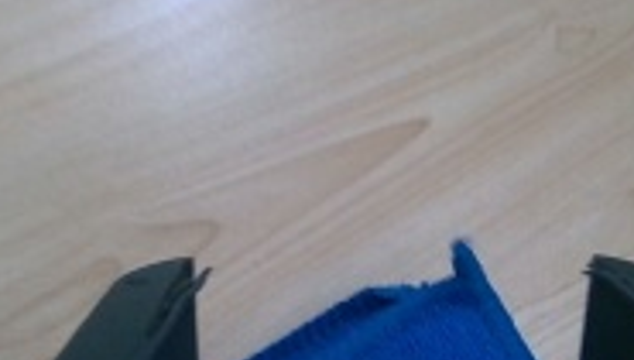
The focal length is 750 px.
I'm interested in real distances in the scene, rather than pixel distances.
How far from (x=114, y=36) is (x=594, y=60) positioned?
0.501 feet

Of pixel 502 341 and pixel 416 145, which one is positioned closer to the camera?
pixel 502 341

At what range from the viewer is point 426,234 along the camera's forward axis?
190mm

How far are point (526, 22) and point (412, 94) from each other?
6.0cm

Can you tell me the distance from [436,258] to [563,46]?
0.348ft

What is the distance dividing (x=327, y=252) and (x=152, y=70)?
7.4cm

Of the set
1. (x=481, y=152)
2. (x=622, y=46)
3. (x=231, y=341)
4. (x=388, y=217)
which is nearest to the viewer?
(x=231, y=341)

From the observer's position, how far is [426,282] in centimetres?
17.8

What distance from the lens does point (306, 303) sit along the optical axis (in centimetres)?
17.0

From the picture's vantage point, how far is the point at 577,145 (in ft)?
0.732

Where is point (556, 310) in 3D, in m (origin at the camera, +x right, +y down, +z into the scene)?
(0.060, 0.033, 0.183)

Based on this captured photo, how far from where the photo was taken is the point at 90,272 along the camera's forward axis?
16.5 cm

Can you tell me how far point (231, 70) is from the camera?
0.216m

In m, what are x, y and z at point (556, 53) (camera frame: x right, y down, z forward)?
(0.078, -0.041, 0.250)

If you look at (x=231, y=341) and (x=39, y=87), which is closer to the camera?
(x=231, y=341)

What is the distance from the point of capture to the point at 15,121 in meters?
0.189

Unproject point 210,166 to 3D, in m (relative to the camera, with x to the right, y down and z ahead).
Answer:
(-0.027, -0.003, 0.192)

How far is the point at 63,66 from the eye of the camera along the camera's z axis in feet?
0.671

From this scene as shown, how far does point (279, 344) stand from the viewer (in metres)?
0.155

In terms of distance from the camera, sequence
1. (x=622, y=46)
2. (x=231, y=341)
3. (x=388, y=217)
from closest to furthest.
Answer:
1. (x=231, y=341)
2. (x=388, y=217)
3. (x=622, y=46)

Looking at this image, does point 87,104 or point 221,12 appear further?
point 221,12

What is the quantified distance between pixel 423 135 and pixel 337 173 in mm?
31

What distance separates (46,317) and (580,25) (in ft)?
0.655
